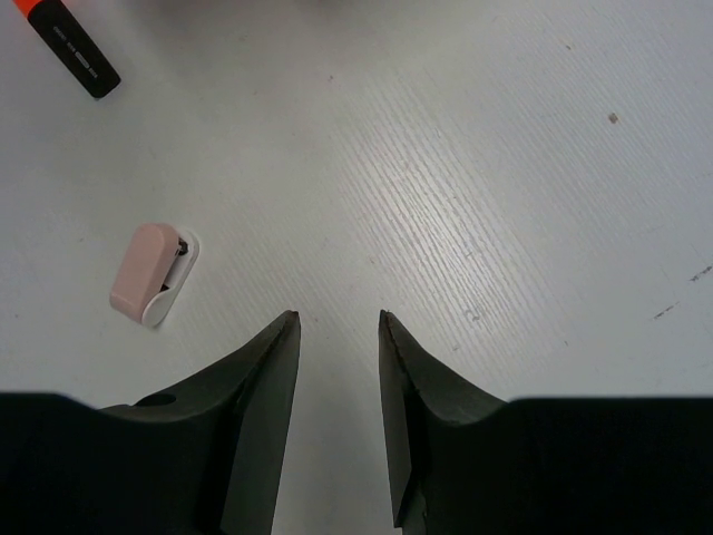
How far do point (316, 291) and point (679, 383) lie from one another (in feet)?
0.755

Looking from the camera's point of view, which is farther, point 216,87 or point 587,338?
point 216,87

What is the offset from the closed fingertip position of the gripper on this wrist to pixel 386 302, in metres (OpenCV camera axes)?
(0.025, 0.002, 0.131)

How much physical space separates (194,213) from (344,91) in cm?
13.1

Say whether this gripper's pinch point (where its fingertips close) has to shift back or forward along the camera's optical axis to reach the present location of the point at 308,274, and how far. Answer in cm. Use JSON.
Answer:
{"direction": "forward", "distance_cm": 13.7}

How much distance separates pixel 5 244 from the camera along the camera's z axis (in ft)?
1.007

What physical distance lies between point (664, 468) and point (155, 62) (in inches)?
14.27

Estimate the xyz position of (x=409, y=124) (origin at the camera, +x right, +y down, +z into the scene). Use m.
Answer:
(0.035, -0.099, 0.289)

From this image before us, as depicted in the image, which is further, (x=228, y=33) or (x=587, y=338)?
(x=228, y=33)

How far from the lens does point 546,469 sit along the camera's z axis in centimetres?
3.1

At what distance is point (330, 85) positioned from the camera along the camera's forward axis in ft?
0.971

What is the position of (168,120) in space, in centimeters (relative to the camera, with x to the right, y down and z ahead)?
(-13.2, -10.7, 30.4)

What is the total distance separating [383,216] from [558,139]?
0.123 metres

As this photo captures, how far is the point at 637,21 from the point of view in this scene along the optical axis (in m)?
0.282

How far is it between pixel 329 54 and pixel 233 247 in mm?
148

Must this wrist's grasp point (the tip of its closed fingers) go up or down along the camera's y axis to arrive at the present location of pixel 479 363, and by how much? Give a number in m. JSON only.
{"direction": "down", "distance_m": 0.040}

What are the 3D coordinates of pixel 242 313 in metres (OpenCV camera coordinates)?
(-0.076, 0.026, 0.288)

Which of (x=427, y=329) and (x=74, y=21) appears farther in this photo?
(x=74, y=21)

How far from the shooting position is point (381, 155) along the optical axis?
28.9 cm

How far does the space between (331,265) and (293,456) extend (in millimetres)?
124

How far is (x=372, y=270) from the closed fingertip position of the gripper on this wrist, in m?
0.136

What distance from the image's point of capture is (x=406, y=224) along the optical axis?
0.284 m

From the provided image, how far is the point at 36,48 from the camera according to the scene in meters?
0.317

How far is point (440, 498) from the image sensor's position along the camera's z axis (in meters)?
0.061

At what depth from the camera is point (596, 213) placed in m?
0.274
